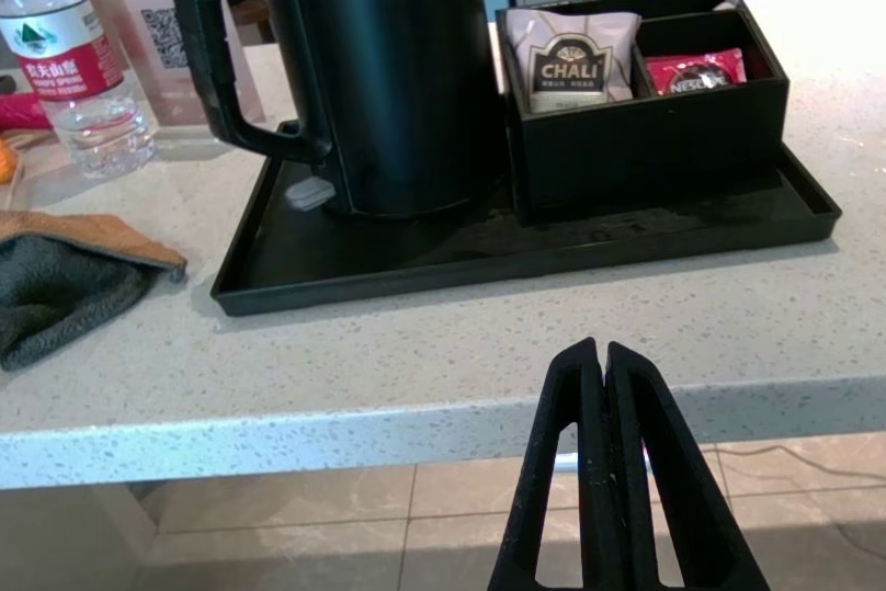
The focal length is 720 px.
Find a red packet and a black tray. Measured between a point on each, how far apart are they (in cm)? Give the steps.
Red packet: pixel (683, 72), depth ≈ 48.3 cm
Black tray: pixel (307, 259), depth ≈ 44.7 cm
Gap across the image ≈ 27.6 cm
Depth gap = 48.3 - 44.7 = 3.6 cm
Total distance = √(gap across the image² + depth gap²) = √(27.6² + 3.6²) = 27.8 cm
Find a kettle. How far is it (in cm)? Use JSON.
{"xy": [390, 67], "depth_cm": 41.2}
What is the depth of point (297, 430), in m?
0.356
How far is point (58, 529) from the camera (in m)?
1.221
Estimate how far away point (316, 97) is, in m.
0.427
